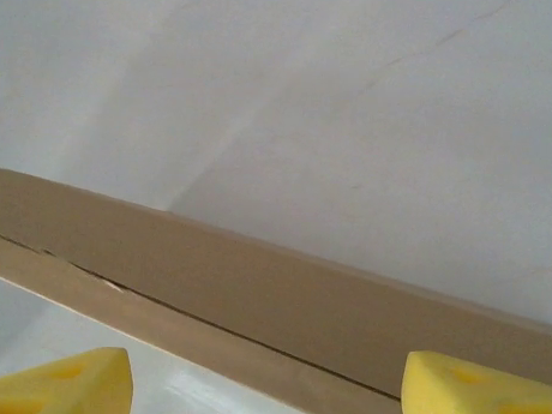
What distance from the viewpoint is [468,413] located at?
2.69 inches

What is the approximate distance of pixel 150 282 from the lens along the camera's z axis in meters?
0.16

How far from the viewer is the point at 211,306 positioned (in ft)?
0.50

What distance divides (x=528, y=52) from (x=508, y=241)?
0.13 m

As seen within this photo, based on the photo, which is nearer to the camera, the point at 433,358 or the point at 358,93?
the point at 433,358

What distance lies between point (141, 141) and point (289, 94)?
0.14 m

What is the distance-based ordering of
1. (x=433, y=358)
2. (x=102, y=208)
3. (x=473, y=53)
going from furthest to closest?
(x=473, y=53)
(x=102, y=208)
(x=433, y=358)

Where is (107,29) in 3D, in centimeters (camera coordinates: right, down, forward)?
(-15.9, -16.7, 43.5)

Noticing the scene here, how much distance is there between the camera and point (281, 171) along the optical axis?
357 mm

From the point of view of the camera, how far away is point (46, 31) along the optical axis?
0.46 meters

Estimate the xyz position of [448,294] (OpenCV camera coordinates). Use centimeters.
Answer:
(11.0, 5.6, 30.6)

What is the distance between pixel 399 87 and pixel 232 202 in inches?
5.87

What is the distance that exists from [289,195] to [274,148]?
3.9 cm

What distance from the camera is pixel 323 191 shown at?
0.34m

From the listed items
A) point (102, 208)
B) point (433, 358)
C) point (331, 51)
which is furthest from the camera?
point (331, 51)

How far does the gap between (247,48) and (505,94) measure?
19.5 cm

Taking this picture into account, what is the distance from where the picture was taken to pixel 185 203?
14.95 inches

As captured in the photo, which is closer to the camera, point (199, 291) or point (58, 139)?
point (199, 291)

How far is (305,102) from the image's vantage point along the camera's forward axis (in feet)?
1.17

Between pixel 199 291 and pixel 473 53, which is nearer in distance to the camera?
pixel 199 291

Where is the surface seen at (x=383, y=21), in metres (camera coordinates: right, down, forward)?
(0.079, -0.137, 0.347)

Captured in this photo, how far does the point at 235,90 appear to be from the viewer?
0.38m

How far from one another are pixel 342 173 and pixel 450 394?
273mm
